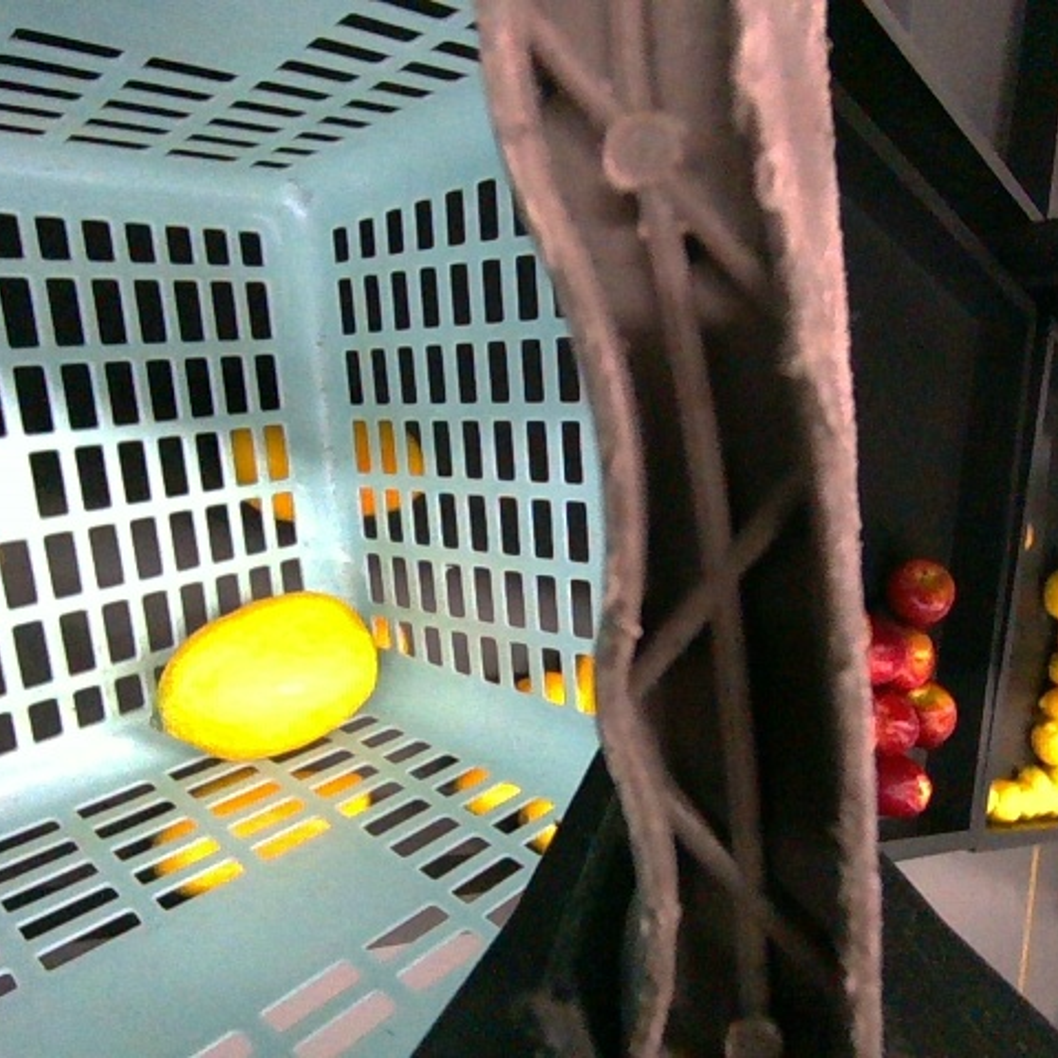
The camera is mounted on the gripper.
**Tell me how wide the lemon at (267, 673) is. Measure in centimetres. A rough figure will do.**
5 centimetres

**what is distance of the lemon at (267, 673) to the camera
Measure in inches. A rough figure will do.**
12 inches

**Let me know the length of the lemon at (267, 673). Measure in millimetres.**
78 millimetres

